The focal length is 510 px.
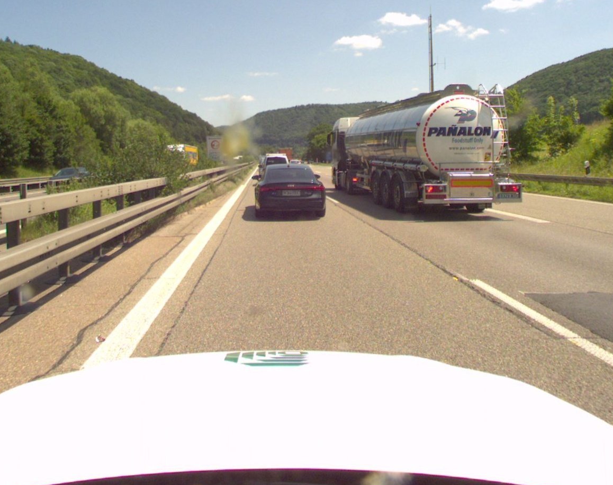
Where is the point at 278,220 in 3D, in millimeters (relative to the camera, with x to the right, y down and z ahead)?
(-782, -594, 13235)

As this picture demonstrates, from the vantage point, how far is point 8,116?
43.2 m

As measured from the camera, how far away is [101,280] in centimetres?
659

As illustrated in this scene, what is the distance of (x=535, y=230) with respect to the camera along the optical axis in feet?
36.9

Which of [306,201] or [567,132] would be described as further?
[567,132]

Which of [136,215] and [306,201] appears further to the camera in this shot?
[306,201]

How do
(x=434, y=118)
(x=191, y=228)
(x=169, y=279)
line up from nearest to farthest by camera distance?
1. (x=169, y=279)
2. (x=191, y=228)
3. (x=434, y=118)

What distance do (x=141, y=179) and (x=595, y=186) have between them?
16.3m

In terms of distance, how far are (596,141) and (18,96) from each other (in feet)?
172

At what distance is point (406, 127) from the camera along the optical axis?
13.8 m

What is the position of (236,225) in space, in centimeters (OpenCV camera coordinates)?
(-175, -43, 1229)

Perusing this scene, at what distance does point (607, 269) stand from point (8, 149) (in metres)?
48.3

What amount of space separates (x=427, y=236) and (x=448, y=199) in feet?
15.2

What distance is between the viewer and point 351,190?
2171cm

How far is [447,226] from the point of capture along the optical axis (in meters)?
12.0

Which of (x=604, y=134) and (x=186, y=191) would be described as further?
(x=604, y=134)

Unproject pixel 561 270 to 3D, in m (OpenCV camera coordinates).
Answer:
(3.36, 0.32, 7.40)

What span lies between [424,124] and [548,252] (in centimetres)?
497

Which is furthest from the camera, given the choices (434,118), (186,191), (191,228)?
(186,191)

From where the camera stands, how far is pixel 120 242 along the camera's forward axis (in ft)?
29.9

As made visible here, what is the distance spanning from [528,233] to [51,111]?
5854cm

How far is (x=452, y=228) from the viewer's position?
11.7 m

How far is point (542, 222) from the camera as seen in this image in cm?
1245
